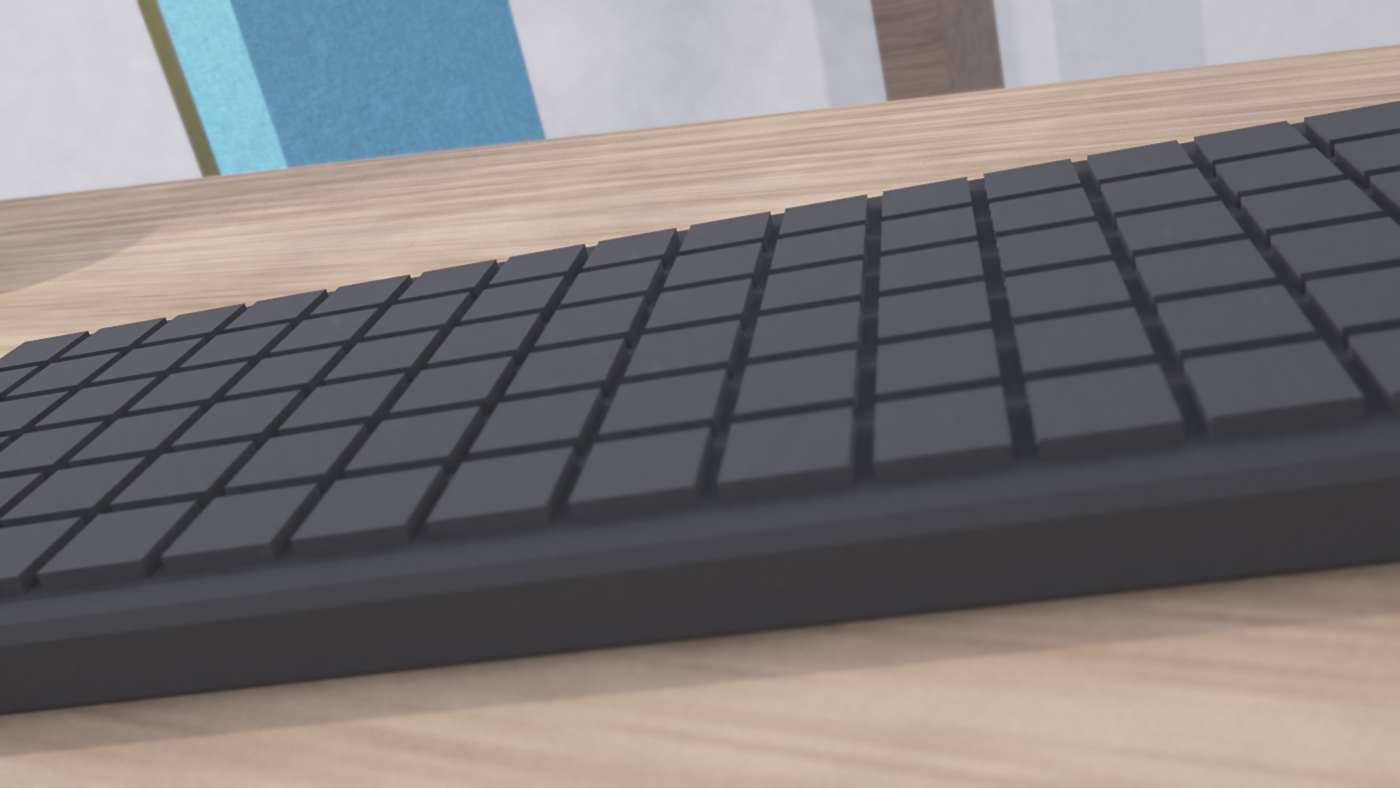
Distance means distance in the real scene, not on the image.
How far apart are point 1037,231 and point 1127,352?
0.053m

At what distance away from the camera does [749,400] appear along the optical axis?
0.603ft

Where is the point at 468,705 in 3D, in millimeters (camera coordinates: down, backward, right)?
(37, -163, -28)

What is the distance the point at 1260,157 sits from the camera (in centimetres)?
22.9

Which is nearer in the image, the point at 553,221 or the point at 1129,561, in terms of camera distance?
the point at 1129,561

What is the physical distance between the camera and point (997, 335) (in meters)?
0.193

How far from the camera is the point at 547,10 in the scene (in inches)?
115.05

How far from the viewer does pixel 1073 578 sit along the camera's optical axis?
0.499 feet

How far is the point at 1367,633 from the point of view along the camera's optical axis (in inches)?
5.47

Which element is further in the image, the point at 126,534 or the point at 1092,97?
the point at 1092,97

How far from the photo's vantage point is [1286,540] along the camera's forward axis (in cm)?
14.7

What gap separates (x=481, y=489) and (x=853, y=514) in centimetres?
5.1

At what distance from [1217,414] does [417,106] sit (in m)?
1.702

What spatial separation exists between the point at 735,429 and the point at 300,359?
0.337 ft

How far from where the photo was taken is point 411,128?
1.748m

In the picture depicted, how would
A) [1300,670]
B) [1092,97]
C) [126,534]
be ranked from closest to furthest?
[1300,670] → [126,534] → [1092,97]

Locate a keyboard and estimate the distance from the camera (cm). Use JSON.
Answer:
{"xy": [726, 428], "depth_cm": 18.5}

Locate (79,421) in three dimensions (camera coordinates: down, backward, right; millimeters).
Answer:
(5, -241, -110)
